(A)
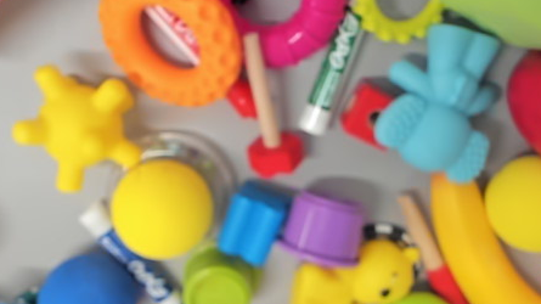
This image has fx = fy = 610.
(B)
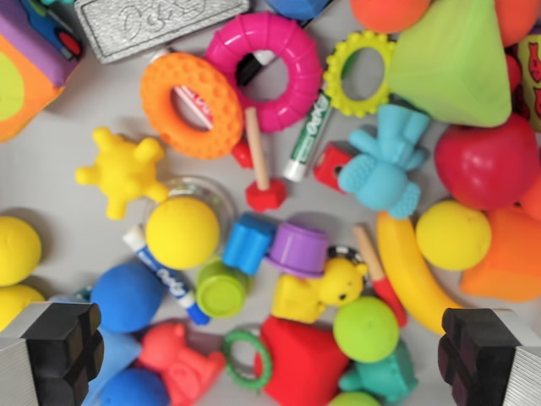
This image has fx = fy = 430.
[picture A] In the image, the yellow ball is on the left.
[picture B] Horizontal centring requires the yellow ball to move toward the left.
